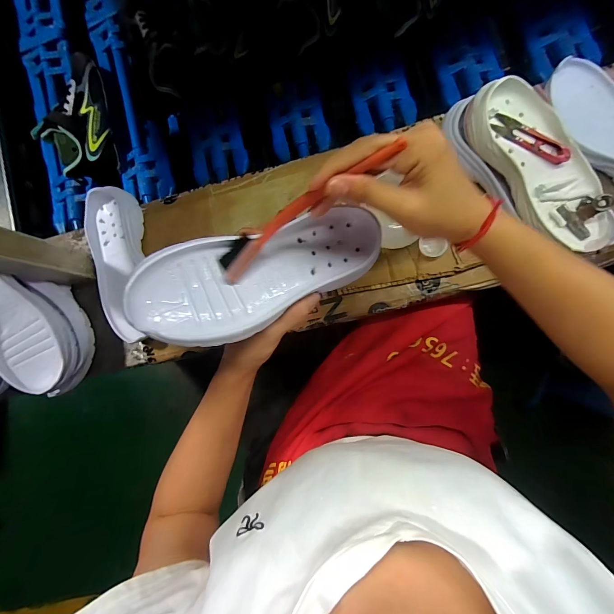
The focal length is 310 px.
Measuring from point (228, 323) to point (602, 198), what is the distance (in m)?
0.436

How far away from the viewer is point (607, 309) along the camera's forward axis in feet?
0.761

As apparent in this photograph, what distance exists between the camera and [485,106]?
34.9cm

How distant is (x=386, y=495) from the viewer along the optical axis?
0.806 ft

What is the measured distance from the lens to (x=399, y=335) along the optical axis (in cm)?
45.7

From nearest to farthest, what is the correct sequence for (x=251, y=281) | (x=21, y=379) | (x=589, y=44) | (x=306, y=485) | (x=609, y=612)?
(x=609, y=612), (x=306, y=485), (x=251, y=281), (x=21, y=379), (x=589, y=44)

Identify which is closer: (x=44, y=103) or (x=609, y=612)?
(x=609, y=612)

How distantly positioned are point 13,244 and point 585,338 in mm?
587

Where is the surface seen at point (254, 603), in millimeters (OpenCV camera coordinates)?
(-31, 175, 185)

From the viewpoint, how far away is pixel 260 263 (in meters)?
0.281

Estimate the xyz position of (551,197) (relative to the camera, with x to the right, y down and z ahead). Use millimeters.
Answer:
(296, -132, 378)

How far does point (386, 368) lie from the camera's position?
1.455 feet

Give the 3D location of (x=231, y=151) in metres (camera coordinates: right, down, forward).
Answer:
(-0.125, -0.259, 0.519)

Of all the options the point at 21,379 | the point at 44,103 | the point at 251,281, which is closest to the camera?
the point at 251,281

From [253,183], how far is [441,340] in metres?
0.374

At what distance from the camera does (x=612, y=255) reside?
0.428 m

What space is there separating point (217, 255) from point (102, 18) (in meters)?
0.655

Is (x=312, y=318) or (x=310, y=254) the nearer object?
(x=310, y=254)

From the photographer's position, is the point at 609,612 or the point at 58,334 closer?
the point at 609,612

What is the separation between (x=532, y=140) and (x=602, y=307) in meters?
0.246

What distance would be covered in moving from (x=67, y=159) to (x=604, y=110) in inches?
31.24

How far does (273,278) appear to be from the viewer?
11.24 inches

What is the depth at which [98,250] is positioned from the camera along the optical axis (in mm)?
472
